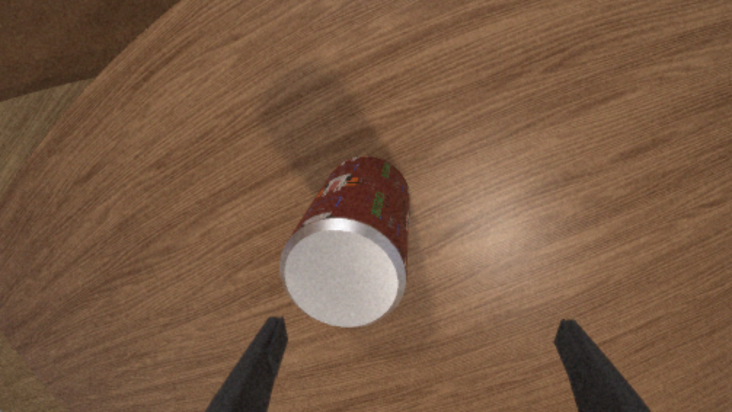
In which lateral direction, left or right, does the can sit relative to the gripper?
a) left
b) right
Answer: a
point (632, 153) or point (380, 216) closer to fingers
a) point (380, 216)
b) point (632, 153)
Answer: a
how much do we shift the wrist sideways to center the fingers on point (54, 210)
a) 39.4 cm to the right
b) 39.4 cm to the left
Answer: b
how far ahead along the gripper direction is the can
a) 7.3 cm
b) 3.7 cm
c) 14.3 cm
d) 28.0 cm
Answer: a
depth from camera for point (54, 210)
a) 17.1 cm
b) 32.6 cm
Answer: b
